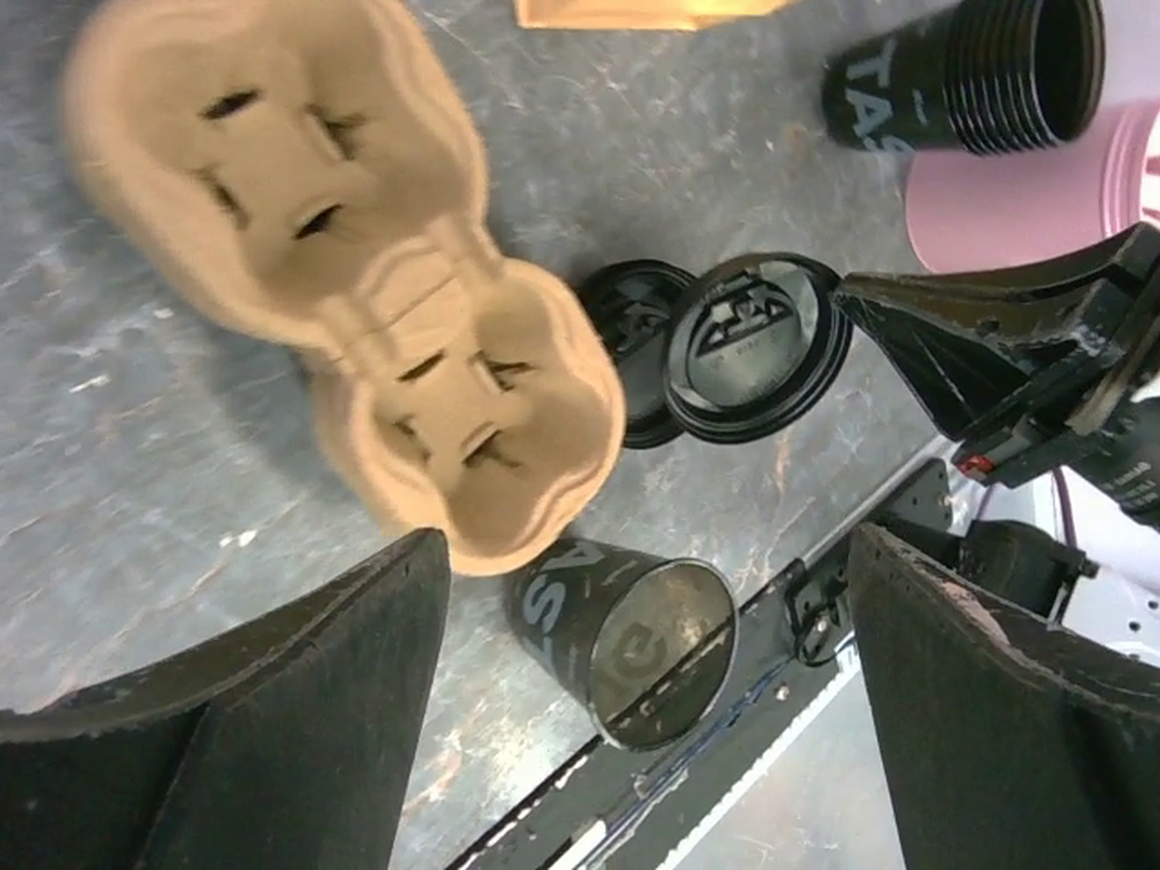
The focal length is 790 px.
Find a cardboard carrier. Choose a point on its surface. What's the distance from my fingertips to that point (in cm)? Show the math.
Where the fingertips would meet: at (643, 535), depth ≈ 14.9 cm
Cardboard carrier: at (345, 290), depth ≈ 25.2 cm
Ahead = object depth − fingertip depth = 25.2 − 14.9 = 10.3 cm
Right of the fingertips ≈ -9.8 cm
Down from the fingertips ≈ -6.6 cm
Total distance = √(ahead² + right² + down²) = √(10.3² + (-9.8)² + (-6.6)²) = 15.7 cm
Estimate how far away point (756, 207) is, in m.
0.469
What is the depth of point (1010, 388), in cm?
28.4
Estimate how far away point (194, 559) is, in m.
0.302
